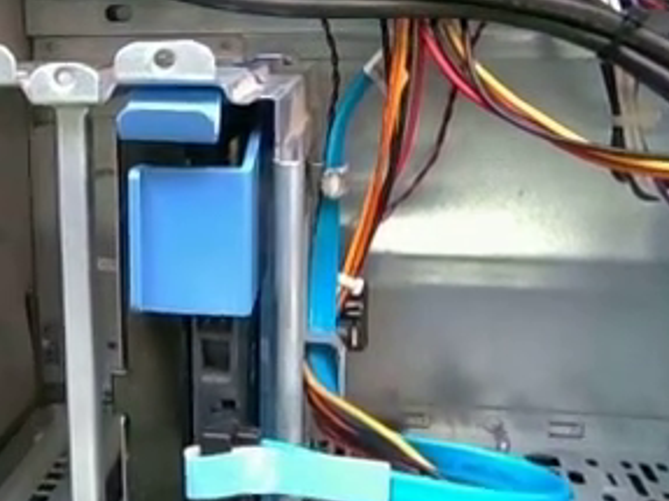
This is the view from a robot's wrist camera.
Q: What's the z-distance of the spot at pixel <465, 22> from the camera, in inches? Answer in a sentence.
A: From the lens, the spot at pixel <465, 22> is about 9.2 inches away.
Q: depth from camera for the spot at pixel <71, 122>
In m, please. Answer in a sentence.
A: The distance between the lens and the spot at pixel <71, 122> is 0.157 metres.
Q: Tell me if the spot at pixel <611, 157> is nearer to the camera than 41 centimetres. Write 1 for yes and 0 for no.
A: 1
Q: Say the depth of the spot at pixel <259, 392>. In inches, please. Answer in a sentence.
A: From the lens, the spot at pixel <259, 392> is about 7.1 inches away.
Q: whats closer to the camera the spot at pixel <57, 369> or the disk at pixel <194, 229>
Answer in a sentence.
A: Comparing the spot at pixel <57, 369> with the disk at pixel <194, 229>, the nearer to the camera is the disk at pixel <194, 229>.
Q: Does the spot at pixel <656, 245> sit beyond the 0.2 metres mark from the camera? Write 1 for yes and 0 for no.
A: 1
